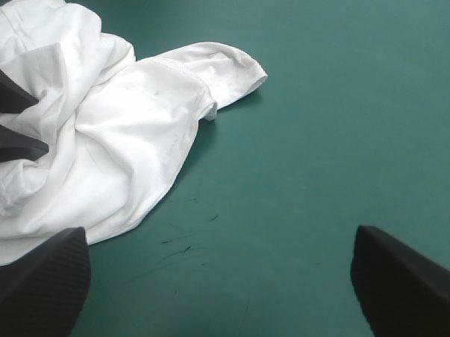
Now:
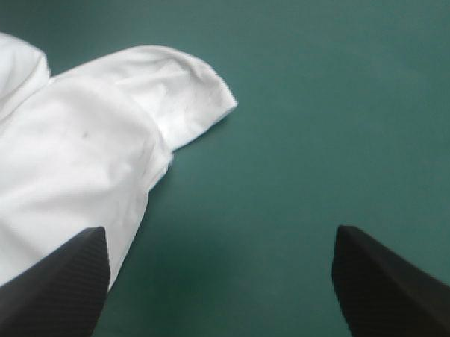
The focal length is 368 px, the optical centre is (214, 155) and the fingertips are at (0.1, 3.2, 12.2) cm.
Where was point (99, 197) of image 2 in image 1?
[164, 129]
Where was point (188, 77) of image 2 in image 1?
[232, 63]
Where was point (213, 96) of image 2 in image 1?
[249, 73]
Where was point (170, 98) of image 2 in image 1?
[218, 77]
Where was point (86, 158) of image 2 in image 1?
[156, 107]
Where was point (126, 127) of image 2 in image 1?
[185, 86]
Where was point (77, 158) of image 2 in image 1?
[150, 107]
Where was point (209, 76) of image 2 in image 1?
[247, 59]
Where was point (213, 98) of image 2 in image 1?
[249, 74]
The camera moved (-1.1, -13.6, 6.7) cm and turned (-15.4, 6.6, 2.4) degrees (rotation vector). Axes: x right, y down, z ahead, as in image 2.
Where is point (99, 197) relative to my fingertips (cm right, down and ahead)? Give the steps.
Match in image 1: (164, 129)
Lens distortion: small
With the camera's turn undone = (164, 129) rotated by (15.4, -6.6, -2.4) degrees = (112, 26)
Parallax in y = 26 - 197 = -171 px
Pixels from centre = 26 - 155 = -129 px
Depth = (focal length * move down - pixels from centre * move ahead) / parallax = (368 * (-13.6) - (-129) * 6.7) / (-171) = (-5004.8 - (-864.3)) / (-171) = -4140.5 / (-171) = 24.2 cm
Right of the camera = (x - centre x) * depth / focal length = (99 - 214) * 24.2 / 368 = -7.6 cm
Down from the camera = (y - centre y) * depth / focal length = (197 - 155) * 24.2 / 368 = 2.8 cm
Offset = (right, down, depth) - fingertips = (-7.6, 2.8, 24.2) - (0.1, 3.2, 12.2) = (-7.7, -0.4, 12.0) cm
Is that point where the fingertips would close? no
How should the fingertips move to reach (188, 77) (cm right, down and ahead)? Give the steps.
Match in image 1: (232, 63)
Lens distortion: small
With the camera's turn undone = (232, 63) rotated by (15.4, -6.6, -2.4) degrees = (182, -53)
Parallax in y = -53 - 77 = -130 px
Pixels from centre = -53 - 155 = -208 px
Depth = (focal length * move down - pixels from centre * move ahead) / parallax = (368 * (-13.6) - (-208) * 6.7) / (-130) = (-5004.8 - (-1393.6)) / (-130) = -3611.2 / (-130) = 27.8 cm
Right of the camera = (x - centre x) * depth / focal length = (188 - 214) * 27.8 / 368 = -2.0 cm
Down from the camera = (y - centre y) * depth / focal length = (77 - 155) * 27.8 / 368 = -5.9 cm
Offset = (right, down, depth) - fingertips = (-2.0, -5.9, 27.8) - (0.1, 3.2, 12.2) = (-2.1, -9.1, 15.6) cm
Is that point where the fingertips would close? no
